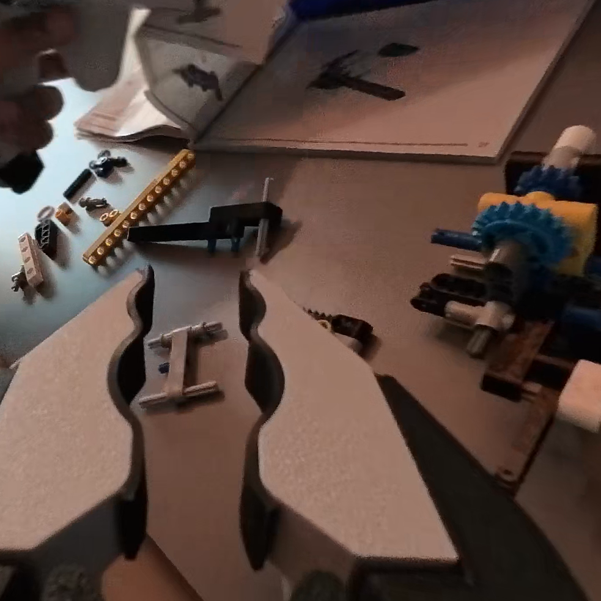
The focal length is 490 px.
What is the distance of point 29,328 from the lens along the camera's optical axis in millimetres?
283

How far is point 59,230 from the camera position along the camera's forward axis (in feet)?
1.124

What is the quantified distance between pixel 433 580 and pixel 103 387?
58mm

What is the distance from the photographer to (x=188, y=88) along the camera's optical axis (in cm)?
31.8

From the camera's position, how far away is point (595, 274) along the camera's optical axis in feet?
0.516

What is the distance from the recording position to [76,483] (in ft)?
0.215

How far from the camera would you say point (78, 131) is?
1.444 ft

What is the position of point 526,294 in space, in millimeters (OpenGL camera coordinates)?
(55, 1, -143)

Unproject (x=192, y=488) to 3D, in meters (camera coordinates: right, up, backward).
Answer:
(-0.042, -0.071, -0.181)

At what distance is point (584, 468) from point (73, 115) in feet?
1.663

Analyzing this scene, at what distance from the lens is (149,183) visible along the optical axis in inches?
13.08

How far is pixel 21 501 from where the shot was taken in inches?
2.42

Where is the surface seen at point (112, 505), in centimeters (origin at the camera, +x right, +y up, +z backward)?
(-2.7, -2.9, -6.4)

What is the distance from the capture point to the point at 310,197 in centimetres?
25.9
